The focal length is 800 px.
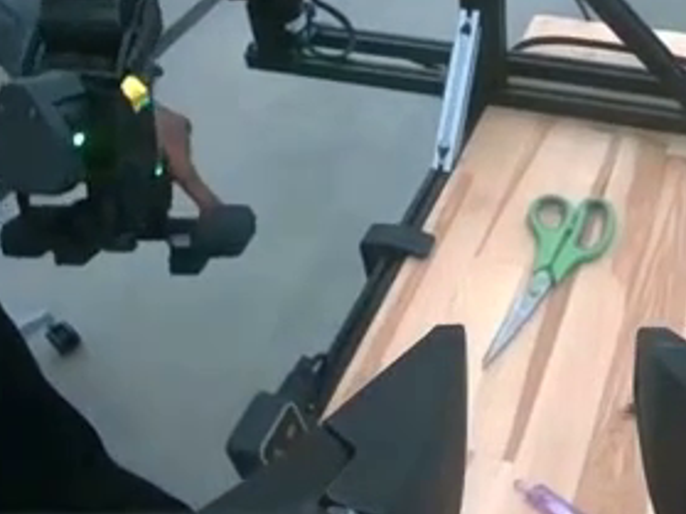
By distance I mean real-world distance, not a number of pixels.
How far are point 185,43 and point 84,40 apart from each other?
2.274 meters

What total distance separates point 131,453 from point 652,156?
122.7cm

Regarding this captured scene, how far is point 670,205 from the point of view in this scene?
66.5 centimetres

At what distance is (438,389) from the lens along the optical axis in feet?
0.274

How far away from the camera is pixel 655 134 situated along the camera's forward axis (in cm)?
73.1

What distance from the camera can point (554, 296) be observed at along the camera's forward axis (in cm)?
62.0

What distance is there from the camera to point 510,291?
63.2 centimetres

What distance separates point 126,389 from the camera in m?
1.730

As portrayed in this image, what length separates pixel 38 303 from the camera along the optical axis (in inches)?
76.46

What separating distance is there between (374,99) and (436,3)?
620mm

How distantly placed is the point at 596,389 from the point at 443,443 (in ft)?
1.680

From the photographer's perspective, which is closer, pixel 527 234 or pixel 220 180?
pixel 527 234

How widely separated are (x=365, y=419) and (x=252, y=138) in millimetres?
2227

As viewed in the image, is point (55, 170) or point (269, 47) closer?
point (55, 170)

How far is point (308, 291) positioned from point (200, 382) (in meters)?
0.302

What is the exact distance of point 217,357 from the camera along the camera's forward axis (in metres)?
1.743

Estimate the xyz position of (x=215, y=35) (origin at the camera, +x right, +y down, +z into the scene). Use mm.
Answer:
(-408, -729, 2686)

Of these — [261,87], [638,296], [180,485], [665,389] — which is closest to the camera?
[665,389]

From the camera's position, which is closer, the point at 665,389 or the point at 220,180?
the point at 665,389

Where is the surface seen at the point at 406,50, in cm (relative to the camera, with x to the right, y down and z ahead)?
(7.2, -22.7, 86.7)

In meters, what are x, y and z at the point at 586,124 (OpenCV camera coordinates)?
(0.242, -0.131, 0.759)

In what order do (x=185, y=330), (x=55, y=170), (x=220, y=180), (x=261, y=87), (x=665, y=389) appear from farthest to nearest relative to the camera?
(x=261, y=87) > (x=220, y=180) > (x=185, y=330) > (x=55, y=170) > (x=665, y=389)

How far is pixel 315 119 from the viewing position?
2.274m
